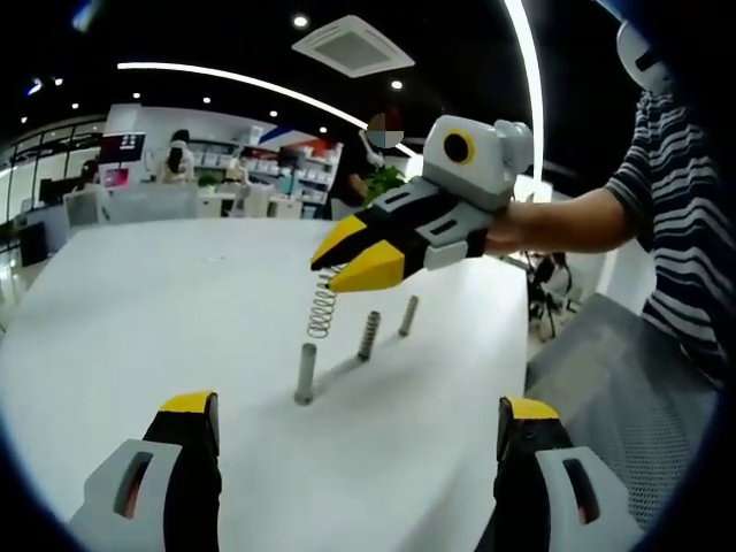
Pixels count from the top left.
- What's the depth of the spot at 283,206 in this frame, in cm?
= 297.2
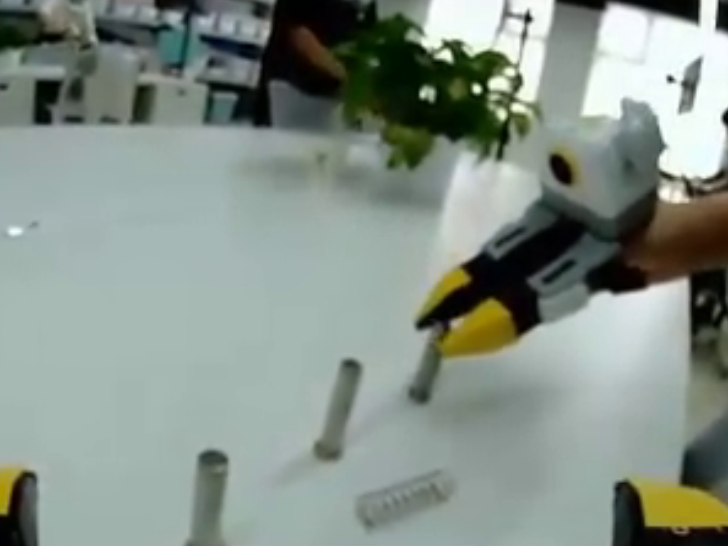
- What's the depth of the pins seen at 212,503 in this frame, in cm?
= 17.5
